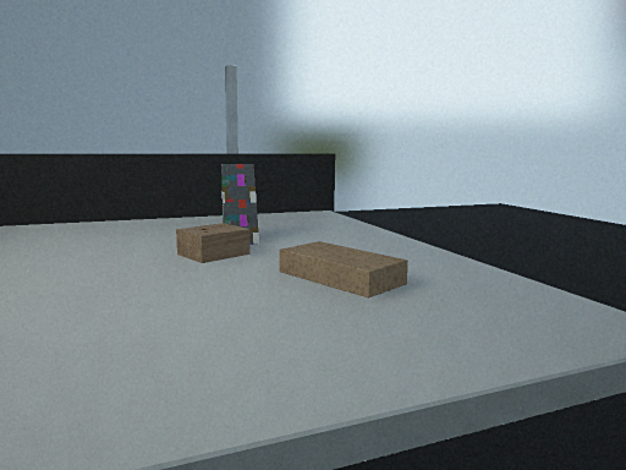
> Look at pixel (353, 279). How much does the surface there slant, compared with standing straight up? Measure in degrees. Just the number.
0
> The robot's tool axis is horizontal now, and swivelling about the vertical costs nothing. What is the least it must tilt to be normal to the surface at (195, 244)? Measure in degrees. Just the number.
0
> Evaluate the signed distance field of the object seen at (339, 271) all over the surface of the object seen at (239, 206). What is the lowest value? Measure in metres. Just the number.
0.14
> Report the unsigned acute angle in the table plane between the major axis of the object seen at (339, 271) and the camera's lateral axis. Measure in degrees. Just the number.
44
